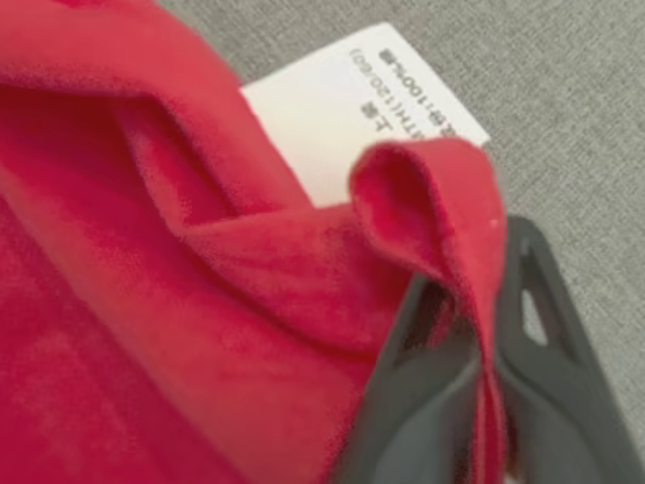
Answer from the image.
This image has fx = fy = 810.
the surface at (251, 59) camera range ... 18cm.
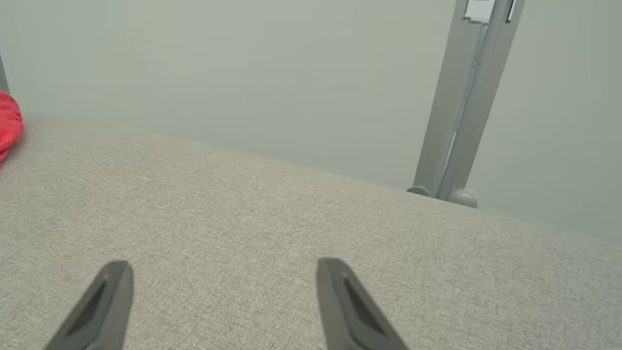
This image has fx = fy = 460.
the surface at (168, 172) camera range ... 42cm.
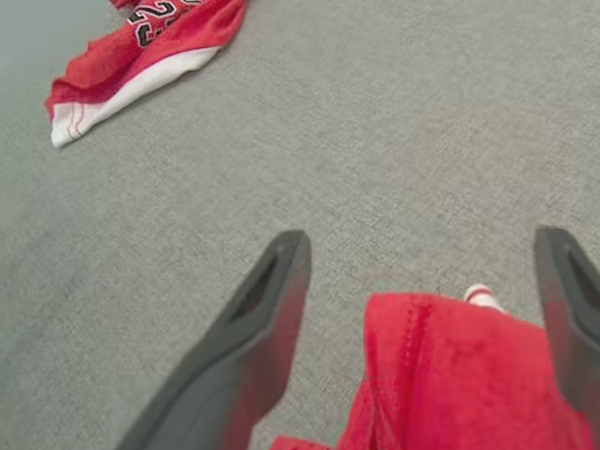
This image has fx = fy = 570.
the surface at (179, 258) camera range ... 28cm.
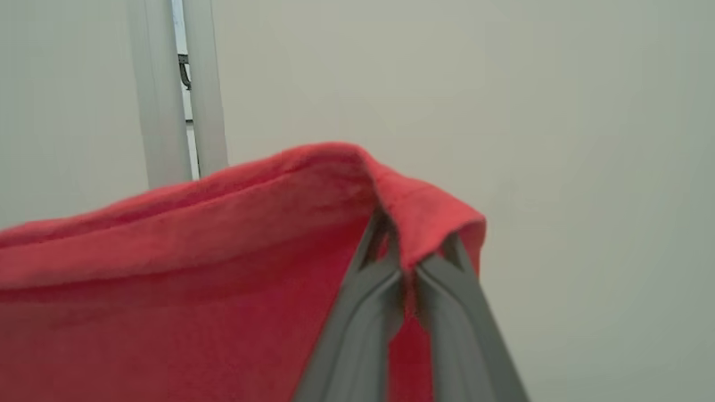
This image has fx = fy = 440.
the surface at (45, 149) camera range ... 50cm.
